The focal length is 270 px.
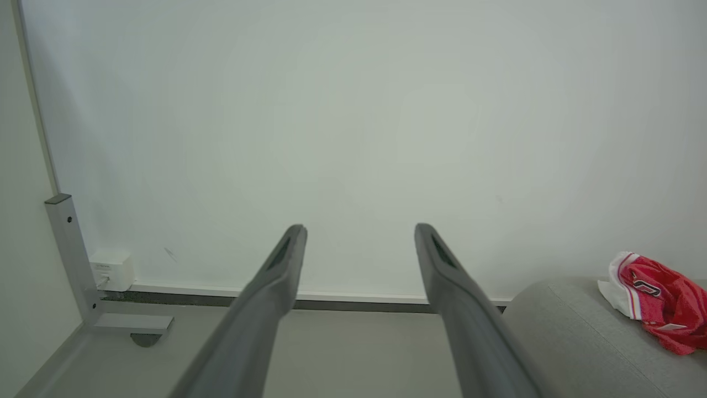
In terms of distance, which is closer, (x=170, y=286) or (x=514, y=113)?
(x=514, y=113)

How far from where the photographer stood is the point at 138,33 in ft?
1.70

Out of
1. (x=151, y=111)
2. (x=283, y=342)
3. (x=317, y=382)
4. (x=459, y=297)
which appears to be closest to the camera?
(x=459, y=297)

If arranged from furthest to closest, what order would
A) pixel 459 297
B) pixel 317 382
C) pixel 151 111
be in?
pixel 317 382
pixel 151 111
pixel 459 297

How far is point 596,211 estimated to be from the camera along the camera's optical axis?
2.746ft

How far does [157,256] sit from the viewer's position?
0.72 metres

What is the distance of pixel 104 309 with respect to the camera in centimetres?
62.6

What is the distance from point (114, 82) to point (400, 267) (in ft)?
2.77

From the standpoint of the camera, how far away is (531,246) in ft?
2.84

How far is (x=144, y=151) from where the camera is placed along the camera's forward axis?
24.04 inches

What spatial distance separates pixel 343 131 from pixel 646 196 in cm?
101.5

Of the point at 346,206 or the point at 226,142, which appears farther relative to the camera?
the point at 346,206

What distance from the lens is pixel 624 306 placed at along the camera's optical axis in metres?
0.49

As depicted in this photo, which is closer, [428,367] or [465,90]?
[465,90]

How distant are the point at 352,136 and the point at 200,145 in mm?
355

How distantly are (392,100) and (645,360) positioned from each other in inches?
26.82

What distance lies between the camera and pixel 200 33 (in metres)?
0.53

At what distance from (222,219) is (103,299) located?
398 millimetres

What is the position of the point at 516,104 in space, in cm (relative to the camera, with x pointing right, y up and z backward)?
(41.1, 27.1, -66.8)

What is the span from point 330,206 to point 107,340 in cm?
65.1

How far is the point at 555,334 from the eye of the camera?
0.54m

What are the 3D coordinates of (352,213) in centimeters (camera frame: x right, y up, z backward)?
(-0.3, -0.6, -74.0)

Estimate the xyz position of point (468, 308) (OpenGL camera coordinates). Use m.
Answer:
(0.031, -0.026, -0.072)
